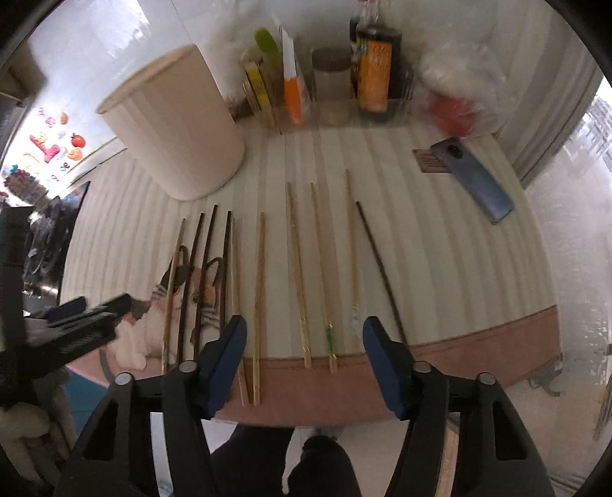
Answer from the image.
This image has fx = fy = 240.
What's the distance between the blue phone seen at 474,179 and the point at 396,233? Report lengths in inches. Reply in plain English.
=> 7.0 inches or so.
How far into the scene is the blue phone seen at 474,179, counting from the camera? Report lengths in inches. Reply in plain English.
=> It's roughly 11.3 inches from the lens.
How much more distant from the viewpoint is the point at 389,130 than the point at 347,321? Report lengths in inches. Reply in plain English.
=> The point at 389,130 sits 3.3 inches further back.
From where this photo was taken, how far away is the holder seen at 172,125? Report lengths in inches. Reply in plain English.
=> Around 8.3 inches.
